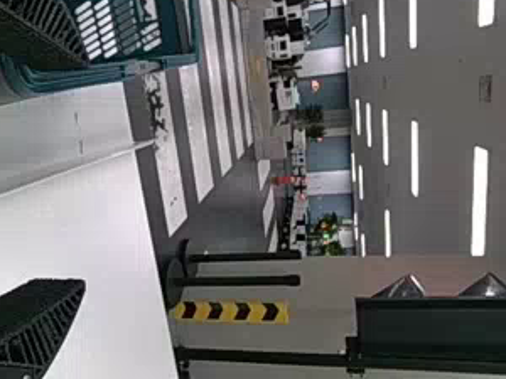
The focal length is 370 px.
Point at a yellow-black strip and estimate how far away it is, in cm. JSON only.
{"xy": [228, 312], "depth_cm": 243.8}
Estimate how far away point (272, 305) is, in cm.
239.6
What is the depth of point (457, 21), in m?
4.017
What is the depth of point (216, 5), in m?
4.464
